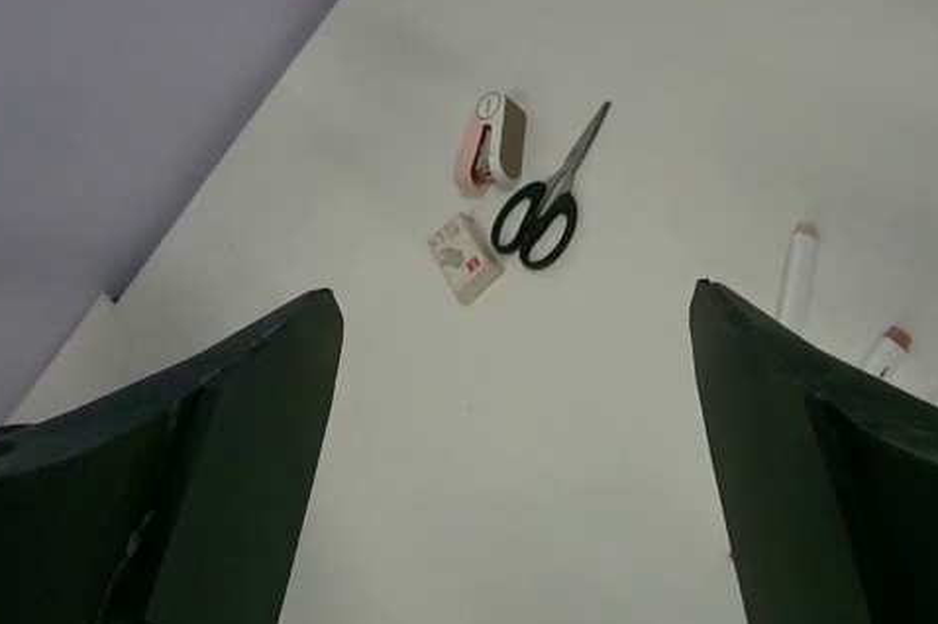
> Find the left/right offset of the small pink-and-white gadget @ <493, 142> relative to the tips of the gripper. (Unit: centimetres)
2.5 cm to the left.
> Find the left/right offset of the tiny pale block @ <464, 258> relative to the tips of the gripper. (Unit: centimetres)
4.3 cm to the left.
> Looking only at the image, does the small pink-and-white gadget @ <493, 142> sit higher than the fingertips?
Yes.
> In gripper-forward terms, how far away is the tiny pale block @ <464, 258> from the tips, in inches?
8.3 in.
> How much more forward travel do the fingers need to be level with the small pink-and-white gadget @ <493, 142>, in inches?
10.8 in.
